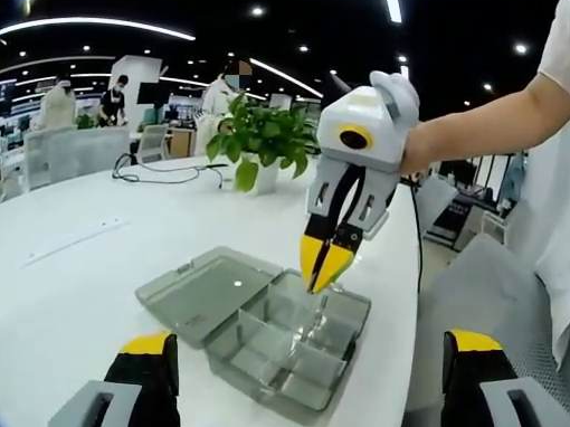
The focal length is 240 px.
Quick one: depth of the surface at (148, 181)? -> 28.3 inches
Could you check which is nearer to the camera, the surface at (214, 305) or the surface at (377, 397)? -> The surface at (377, 397)
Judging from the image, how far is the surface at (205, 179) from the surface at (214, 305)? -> 26.3 inches
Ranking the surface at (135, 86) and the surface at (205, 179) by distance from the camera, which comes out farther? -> The surface at (135, 86)
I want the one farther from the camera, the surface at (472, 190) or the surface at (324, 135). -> The surface at (472, 190)
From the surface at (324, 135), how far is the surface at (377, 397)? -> 10.1 inches
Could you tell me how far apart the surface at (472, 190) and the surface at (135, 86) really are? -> 244.5 inches
